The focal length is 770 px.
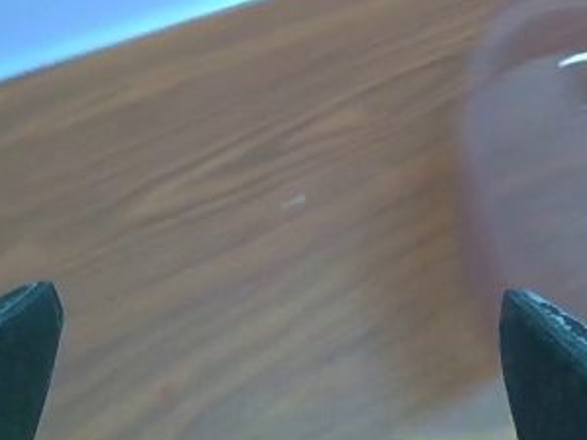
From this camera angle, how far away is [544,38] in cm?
63.1

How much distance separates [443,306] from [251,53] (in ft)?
0.892

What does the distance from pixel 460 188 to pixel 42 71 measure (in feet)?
1.142

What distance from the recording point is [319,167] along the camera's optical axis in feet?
1.963

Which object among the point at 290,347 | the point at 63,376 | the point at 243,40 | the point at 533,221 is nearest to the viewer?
the point at 63,376

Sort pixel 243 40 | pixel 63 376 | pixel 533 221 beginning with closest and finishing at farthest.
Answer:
pixel 63 376, pixel 533 221, pixel 243 40

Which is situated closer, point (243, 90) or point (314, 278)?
point (314, 278)

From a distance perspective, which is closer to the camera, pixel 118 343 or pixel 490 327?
pixel 118 343

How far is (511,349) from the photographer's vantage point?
5.33 inches

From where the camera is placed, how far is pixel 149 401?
1.581 ft

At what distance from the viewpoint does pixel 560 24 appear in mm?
619

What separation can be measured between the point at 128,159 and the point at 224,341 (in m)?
0.162

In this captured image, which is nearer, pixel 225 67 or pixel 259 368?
pixel 259 368

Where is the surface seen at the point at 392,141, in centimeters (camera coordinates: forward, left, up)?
(62.4, -8.1, 6.5)

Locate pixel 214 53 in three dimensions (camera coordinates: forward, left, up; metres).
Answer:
(0.648, 0.068, 0.142)

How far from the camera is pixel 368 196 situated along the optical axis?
59.1 cm

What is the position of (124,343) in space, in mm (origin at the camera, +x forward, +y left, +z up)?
(500, 109, -79)

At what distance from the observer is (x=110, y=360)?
19.37 inches

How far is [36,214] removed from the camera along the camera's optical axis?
1.772 feet

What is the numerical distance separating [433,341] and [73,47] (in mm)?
368

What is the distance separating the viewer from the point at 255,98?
62.7 cm

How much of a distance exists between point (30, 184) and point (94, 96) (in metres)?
0.094

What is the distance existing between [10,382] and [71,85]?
0.515 m
